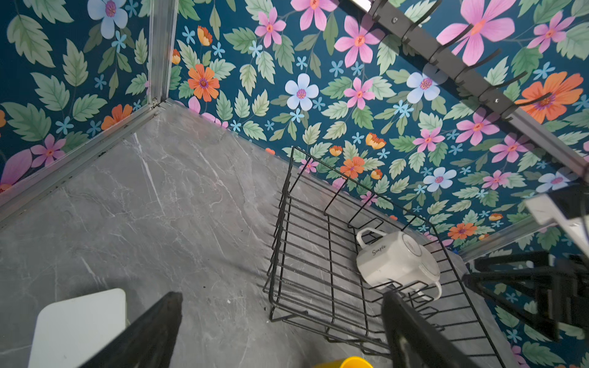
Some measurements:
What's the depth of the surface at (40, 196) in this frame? About 300mm
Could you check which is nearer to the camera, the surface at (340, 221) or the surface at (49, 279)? The surface at (49, 279)
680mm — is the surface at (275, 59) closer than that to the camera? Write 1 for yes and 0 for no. 1
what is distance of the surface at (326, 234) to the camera About 517mm
